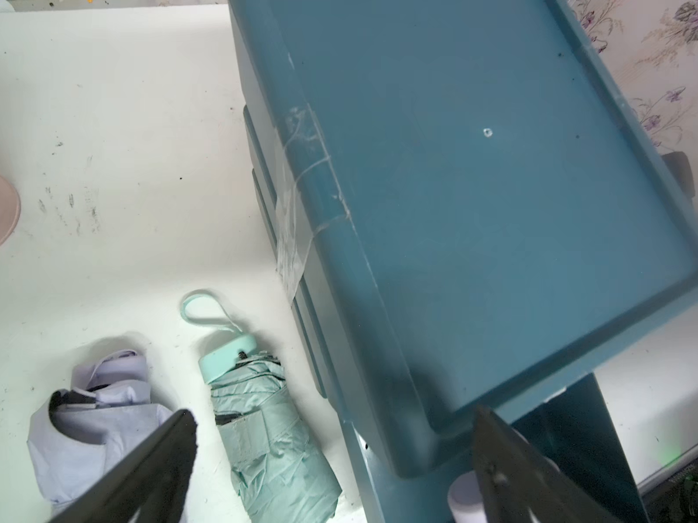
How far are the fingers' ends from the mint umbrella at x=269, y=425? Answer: 7.0 inches, roughly.
